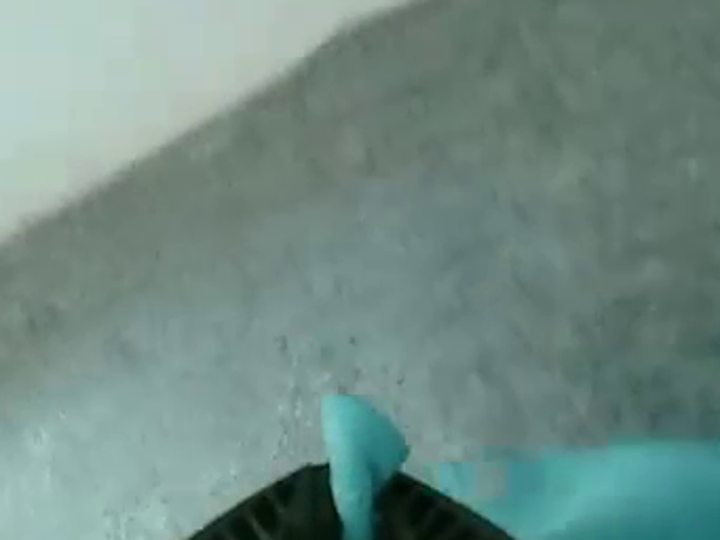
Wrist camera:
> I'm trying to figure out if the point at (x=699, y=441) or the point at (x=450, y=351) is closer to the camera. Which?
point at (x=699, y=441)
> i need the depth for the pale wall seen at (x=47, y=11)
I need it in centimeters.
37.5
> distance from camera to the point at (x=484, y=70) (centimeters)?
35.3
> Next: depth of the point at (x=91, y=277) minus depth of the point at (x=497, y=32). I need it in centimeters.
6.1
> What distance is there between the pale wall seen at (x=47, y=11) and the point at (x=41, y=441) (centimeters)?
16.9
